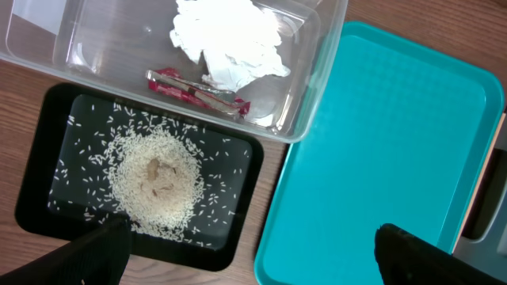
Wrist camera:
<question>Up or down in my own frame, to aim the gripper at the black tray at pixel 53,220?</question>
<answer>Move down.</answer>
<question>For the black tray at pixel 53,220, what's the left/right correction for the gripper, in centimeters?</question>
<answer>Roughly 26.9 centimeters left.</answer>
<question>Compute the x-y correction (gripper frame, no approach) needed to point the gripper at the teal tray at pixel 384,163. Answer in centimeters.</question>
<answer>Move 20.0 centimeters right and 12.9 centimeters down.</answer>
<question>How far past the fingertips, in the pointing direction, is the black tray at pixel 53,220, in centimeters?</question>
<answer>Looks like 19.0 centimeters.</answer>
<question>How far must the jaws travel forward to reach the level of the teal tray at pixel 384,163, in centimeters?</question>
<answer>Estimated 27.0 centimeters.</answer>
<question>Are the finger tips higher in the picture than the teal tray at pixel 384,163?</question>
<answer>No.</answer>
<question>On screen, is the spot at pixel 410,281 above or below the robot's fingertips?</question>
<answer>In the photo, the spot at pixel 410,281 is below the robot's fingertips.</answer>
